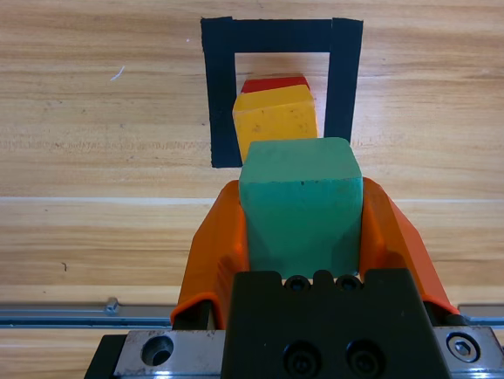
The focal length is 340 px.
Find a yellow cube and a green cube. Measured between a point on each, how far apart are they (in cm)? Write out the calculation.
Yellow cube: pixel (282, 113), depth ≈ 16.0 cm
Green cube: pixel (301, 186), depth ≈ 11.6 cm
Difference in the image plane ≈ 3.3 cm
Depth difference = 16.0 - 11.6 = 4.4 cm
Distance = sqrt(difference in the image plane^2 + depth difference^2) = sqrt(3.3^2 + 4.4^2) = 5.5 cm
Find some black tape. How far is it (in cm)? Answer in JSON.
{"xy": [228, 36], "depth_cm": 22.0}
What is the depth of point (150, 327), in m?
0.31
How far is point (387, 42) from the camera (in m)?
0.22
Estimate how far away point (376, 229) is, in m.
0.11
